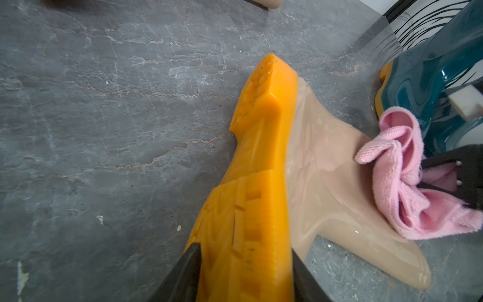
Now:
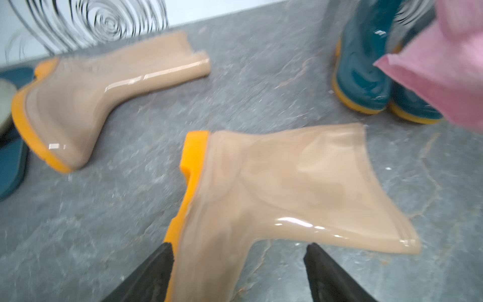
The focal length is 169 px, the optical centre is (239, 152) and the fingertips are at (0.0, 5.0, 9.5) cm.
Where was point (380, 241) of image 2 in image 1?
[407, 267]
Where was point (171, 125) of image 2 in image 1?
[216, 37]
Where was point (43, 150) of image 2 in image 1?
out of view
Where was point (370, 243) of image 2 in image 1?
[393, 267]
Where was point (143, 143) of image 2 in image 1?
[171, 35]
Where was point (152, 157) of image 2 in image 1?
[182, 62]
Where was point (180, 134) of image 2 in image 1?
[225, 56]
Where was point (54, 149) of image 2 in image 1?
out of view
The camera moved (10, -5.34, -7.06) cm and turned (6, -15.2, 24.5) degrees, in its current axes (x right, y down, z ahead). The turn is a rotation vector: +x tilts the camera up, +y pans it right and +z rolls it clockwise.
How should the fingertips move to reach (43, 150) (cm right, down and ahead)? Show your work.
Match in image 1: out of view, so can't triangulate
Depth ≈ 19.9 cm
Right of the camera = (x − centre x) × depth ÷ focal length = (43 − 239) × 19.9 ÷ 169 = -23.1 cm
Down from the camera = (y − centre y) × depth ÷ focal length = (150 − 152) × 19.9 ÷ 169 = -0.2 cm
From the fingertips = (right, down, depth) − fingertips = (-23.1, -0.2, 19.9) − (0.0, 5.0, 9.5) = (-23.1, -5.2, 10.4) cm
Would closing now pinch that exact spot? no
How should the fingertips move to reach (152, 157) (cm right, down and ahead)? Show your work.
Match in image 1: (182, 62)
Lens distortion: small
With the camera's turn undone = (182, 62) rotated by (-6, 15.2, -24.5) degrees = (204, 108)
Parallax in x = 204 − 152 = 52 px
Pixels from centre = 204 − 239 = -35 px
Depth = (focal length × move right − pixels from centre × move ahead) ÷ parallax = (169 × 10 − (-35) × (-7.06)) ÷ 52 = (1690 − 247.1) ÷ 52 = 1442.9 ÷ 52 = 27.7 cm
Right of the camera ≈ -14.4 cm
Down from the camera ≈ 0.7 cm
From the fingertips = (right, down, depth) − fingertips = (-14.4, 0.7, 27.7) − (0.0, 5.0, 9.5) = (-14.4, -4.3, 18.2) cm
Would closing now pinch that exact spot? no
